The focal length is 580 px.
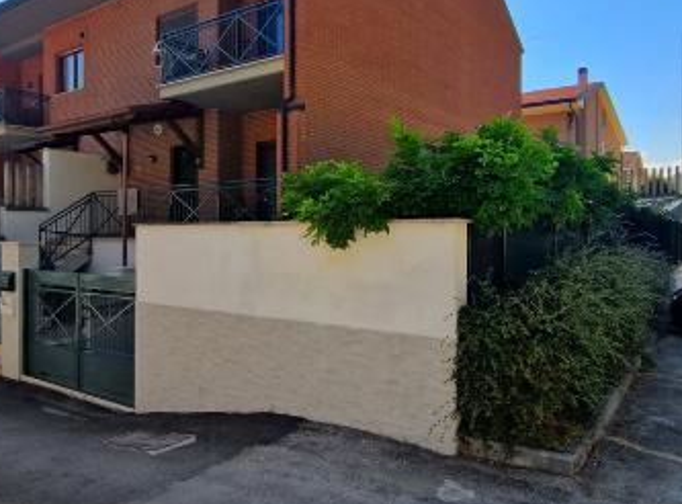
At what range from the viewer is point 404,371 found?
19.5 ft

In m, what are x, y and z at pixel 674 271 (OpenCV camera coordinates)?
(7.79, 0.42, 13.84)

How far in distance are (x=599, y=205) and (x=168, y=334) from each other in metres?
6.74

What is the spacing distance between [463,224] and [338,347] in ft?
6.44

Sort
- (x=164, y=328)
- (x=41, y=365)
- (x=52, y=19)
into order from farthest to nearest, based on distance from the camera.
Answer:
(x=52, y=19) → (x=41, y=365) → (x=164, y=328)

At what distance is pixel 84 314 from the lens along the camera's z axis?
32.5ft

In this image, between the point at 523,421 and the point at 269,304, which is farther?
the point at 269,304

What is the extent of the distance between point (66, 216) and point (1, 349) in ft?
12.4

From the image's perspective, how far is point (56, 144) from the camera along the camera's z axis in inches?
626

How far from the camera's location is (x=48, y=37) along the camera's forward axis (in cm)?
1673

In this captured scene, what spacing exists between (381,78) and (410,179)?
645cm

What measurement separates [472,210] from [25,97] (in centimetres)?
1588

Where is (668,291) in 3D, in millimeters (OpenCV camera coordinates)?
(6435, 757, 11659)

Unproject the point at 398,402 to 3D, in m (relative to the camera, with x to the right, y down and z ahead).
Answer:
(0.58, 1.52, 6.02)

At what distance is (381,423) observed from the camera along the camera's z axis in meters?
6.15

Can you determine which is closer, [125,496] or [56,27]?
[125,496]

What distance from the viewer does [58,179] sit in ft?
46.2

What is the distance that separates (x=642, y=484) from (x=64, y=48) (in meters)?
17.2

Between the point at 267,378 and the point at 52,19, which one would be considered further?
the point at 52,19

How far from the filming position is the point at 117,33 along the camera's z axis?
14.6 meters

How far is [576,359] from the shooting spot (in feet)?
18.3

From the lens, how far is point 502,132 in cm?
584

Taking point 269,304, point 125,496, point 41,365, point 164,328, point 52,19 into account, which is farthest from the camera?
point 52,19
